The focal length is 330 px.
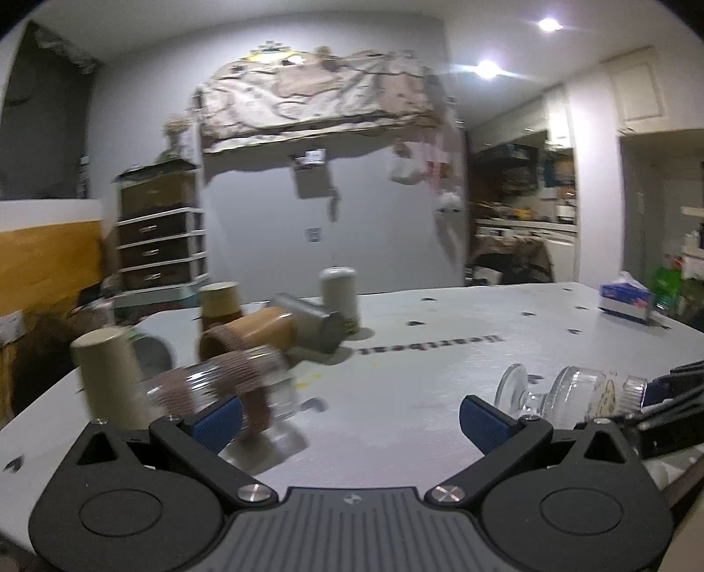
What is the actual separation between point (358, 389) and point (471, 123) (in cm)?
357.4

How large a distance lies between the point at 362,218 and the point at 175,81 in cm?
113.5

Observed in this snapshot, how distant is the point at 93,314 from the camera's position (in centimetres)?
95.6

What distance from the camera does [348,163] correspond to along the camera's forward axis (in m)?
1.269

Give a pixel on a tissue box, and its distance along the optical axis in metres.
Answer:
[624, 302], 0.500 metres

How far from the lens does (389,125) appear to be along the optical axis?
47.27 inches

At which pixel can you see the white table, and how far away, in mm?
(418, 387), 357 mm

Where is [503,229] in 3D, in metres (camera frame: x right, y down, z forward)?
(1.479, -0.890, 2.858)

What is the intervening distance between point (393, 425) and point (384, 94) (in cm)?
137.4

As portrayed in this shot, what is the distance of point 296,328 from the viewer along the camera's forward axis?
44.7cm

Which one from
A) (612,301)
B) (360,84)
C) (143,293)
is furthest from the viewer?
(360,84)

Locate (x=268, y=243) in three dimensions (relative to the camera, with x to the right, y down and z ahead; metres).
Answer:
(-0.353, -0.331, 1.338)

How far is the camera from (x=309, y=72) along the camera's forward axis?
1.107 m

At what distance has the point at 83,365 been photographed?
22.3 cm

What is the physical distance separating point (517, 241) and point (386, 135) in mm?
776

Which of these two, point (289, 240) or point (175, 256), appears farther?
point (289, 240)

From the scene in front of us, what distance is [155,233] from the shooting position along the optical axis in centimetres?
105.7

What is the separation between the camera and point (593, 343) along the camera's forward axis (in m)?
0.423
